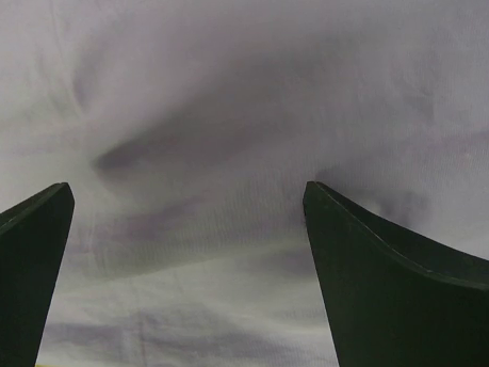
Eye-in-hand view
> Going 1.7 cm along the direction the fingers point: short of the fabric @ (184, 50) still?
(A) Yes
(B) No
(A)
